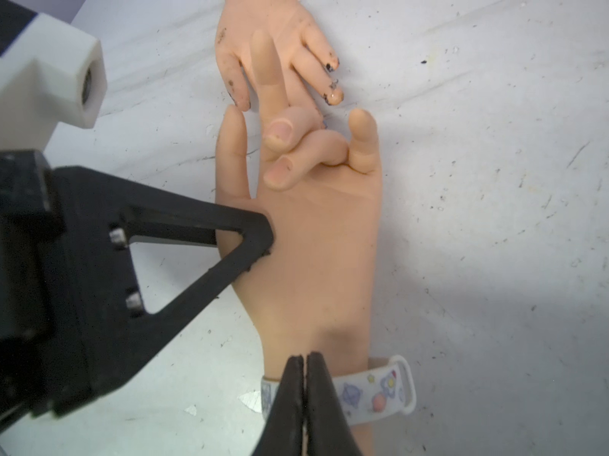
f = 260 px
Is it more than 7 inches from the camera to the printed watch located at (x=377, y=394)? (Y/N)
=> N
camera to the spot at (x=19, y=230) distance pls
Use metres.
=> 0.066 metres
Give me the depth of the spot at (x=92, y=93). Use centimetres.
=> 11.9 centimetres
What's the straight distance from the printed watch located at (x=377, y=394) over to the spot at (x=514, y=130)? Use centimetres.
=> 17.0 centimetres
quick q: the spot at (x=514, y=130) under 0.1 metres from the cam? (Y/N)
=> N
